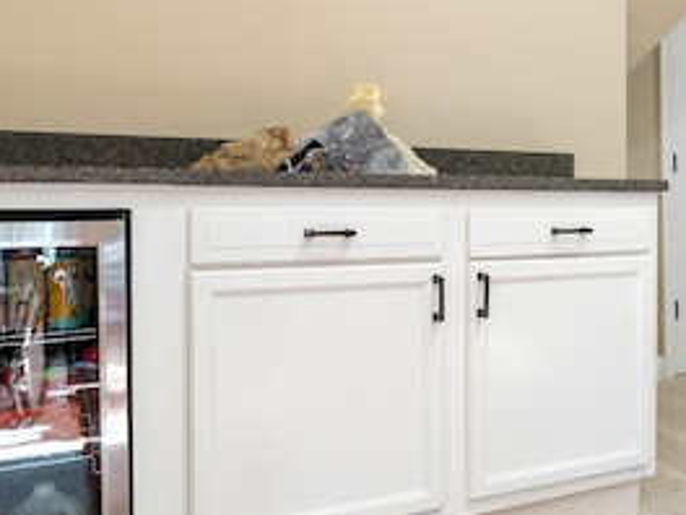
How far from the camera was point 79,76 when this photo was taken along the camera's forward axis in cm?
198

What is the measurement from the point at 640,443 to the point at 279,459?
0.95 metres

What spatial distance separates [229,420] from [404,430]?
1.23 feet

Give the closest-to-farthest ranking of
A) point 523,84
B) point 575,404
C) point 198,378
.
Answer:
point 198,378
point 575,404
point 523,84

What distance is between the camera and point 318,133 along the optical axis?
1.79m

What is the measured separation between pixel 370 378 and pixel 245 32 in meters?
1.03

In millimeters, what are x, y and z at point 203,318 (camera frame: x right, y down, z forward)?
(-250, 116, 1523)

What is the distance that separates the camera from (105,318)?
58.1 inches

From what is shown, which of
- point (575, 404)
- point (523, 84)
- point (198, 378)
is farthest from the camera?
point (523, 84)

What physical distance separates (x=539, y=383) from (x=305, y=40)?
114 centimetres

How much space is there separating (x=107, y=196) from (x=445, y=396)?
81 cm

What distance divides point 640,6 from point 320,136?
1.71m

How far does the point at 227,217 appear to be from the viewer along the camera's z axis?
1.53 m

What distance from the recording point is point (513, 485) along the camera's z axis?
175cm

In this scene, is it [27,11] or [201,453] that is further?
[27,11]

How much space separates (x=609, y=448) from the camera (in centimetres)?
184

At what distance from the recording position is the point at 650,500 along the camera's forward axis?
2052 mm

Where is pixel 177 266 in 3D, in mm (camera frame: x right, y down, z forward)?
(-296, 16, 1513)

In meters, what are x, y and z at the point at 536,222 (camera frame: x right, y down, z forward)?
(0.47, -0.08, 1.75)

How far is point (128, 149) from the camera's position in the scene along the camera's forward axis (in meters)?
1.95

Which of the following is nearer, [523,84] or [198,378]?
[198,378]

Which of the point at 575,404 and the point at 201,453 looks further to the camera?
the point at 575,404

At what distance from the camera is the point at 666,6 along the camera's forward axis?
9.16ft
